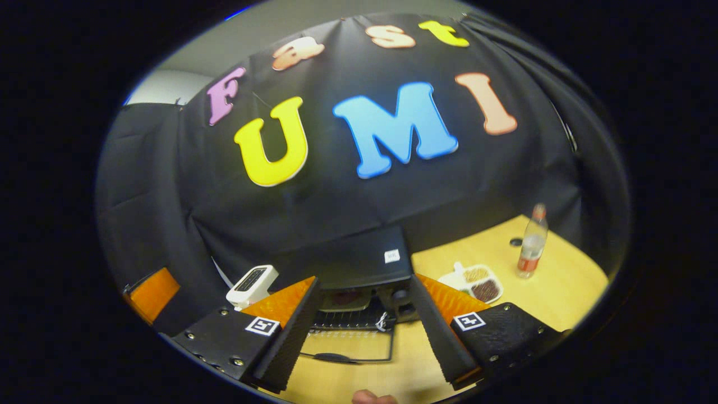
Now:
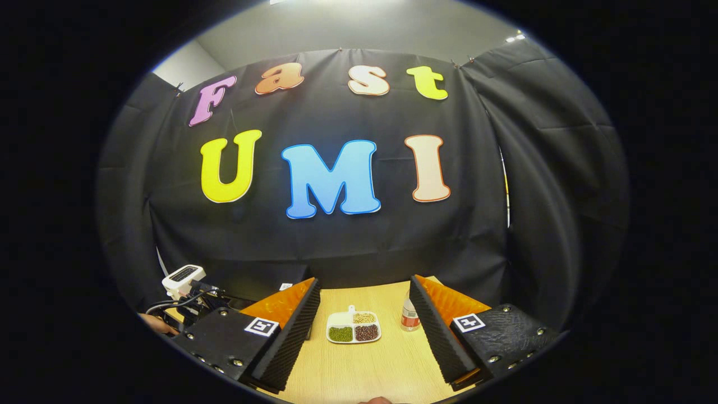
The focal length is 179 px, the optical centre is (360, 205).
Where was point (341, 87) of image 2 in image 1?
[367, 46]
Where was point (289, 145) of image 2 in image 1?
[339, 101]
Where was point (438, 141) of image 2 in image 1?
[486, 78]
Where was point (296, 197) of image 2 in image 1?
[364, 152]
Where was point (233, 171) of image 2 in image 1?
[281, 146]
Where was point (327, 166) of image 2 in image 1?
[389, 112]
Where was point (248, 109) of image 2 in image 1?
[273, 86]
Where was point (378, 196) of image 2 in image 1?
[453, 133]
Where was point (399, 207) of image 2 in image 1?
[474, 144]
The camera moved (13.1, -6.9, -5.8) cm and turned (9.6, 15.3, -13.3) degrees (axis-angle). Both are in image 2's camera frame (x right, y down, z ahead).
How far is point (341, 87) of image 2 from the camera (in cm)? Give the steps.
Same point in image 1: (367, 46)
Lens distortion: too large to triangulate
Depth by eye ≈ 57.5 cm
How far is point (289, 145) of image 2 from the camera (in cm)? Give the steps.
Same point in image 1: (339, 101)
Lens distortion: too large to triangulate
Depth by eye ≈ 58.3 cm
